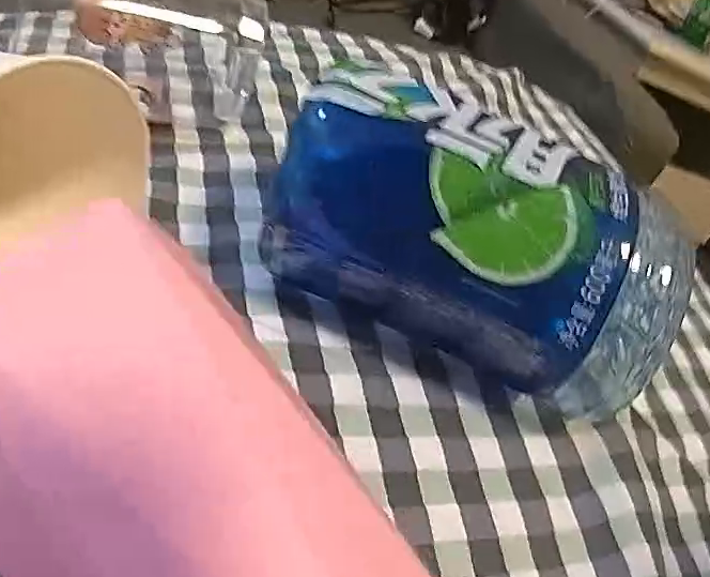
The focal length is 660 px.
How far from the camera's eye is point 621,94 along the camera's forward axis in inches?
29.83

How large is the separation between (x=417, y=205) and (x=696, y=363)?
0.161m

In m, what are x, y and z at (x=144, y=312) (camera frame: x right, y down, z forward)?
(-0.030, 0.003, 0.092)

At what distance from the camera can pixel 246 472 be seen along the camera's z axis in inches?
3.26

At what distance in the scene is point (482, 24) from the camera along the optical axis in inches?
40.58

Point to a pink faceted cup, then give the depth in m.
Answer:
(173, 499), 0.079 m

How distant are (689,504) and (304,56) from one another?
263 millimetres

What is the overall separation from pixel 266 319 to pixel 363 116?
6.5cm

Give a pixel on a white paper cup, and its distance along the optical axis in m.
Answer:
(2,156), 0.135 m

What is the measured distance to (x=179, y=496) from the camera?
79 millimetres

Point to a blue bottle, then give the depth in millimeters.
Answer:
[473, 231], 159 millimeters

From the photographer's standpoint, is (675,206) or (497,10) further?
(675,206)

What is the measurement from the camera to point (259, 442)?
0.282ft

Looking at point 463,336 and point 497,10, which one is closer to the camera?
point 463,336

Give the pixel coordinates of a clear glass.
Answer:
(130,6)

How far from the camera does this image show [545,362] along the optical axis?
0.541 ft

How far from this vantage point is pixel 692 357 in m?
0.249

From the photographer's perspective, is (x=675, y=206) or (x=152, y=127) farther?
(x=675, y=206)

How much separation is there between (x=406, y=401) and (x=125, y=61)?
0.144 meters

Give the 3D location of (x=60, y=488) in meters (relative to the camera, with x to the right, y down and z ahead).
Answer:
(-0.039, 0.026, 0.078)

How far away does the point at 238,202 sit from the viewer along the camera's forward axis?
0.223 m
